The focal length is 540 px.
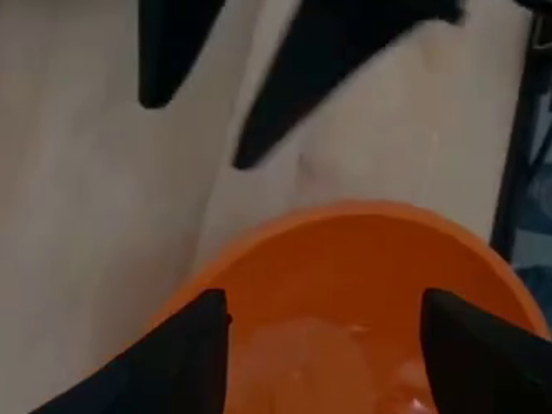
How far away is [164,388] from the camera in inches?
2.53

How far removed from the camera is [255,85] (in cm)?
32.7

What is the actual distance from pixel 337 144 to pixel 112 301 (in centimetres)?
16.3

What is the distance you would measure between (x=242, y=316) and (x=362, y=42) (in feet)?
0.614

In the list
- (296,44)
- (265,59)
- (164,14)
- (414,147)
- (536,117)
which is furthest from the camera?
(536,117)

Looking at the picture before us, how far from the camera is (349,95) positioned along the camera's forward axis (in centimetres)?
34.5

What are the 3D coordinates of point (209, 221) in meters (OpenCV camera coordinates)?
(-0.038, 0.008, 0.312)

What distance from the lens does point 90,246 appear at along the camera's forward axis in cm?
29.1

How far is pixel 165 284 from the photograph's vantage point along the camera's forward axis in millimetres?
302

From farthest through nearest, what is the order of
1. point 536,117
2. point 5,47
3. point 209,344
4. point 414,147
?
point 536,117, point 414,147, point 5,47, point 209,344

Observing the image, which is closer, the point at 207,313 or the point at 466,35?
the point at 207,313

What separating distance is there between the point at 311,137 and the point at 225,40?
0.077 meters

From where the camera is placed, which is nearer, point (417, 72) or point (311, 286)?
point (311, 286)

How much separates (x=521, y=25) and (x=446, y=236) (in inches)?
8.81

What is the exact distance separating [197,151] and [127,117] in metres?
0.043

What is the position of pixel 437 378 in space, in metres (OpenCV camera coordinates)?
(0.029, 0.031, 0.096)

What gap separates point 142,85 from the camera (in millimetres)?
186

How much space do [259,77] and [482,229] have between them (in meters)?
0.184

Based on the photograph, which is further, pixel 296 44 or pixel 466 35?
pixel 466 35

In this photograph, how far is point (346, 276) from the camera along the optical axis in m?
0.293

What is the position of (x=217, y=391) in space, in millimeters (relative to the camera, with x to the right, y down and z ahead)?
(-10, 32, 93)

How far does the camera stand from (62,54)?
29.4 centimetres

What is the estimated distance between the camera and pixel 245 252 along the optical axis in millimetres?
229
